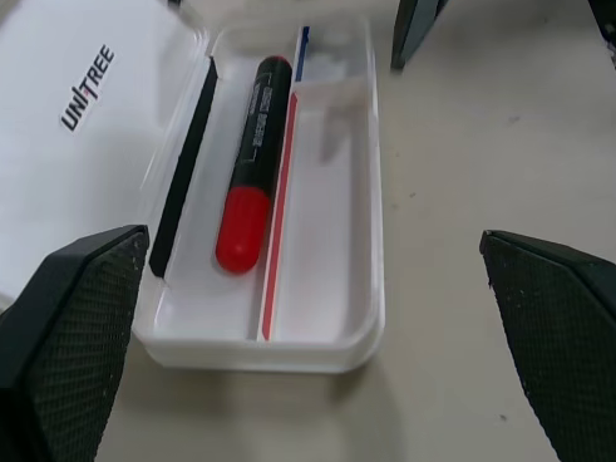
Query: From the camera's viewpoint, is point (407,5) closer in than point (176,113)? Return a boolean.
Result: true
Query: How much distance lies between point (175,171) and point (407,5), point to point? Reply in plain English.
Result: The straight-line distance between point (175,171) and point (407,5) is 11.6 centimeters.
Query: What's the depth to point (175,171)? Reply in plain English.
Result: The depth at point (175,171) is 21.4 centimeters.
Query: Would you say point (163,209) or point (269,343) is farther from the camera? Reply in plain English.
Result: Given point (163,209) and point (269,343), the farther one from the lens is point (163,209).
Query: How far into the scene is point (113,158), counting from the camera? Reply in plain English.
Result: The picture puts point (113,158) at a depth of 19.4 centimeters.
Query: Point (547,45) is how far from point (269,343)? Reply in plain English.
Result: As the crow flies, point (269,343) to point (547,45) is 21.1 centimeters.
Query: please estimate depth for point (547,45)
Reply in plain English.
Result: The range from the camera to point (547,45) is 25.6 centimeters.
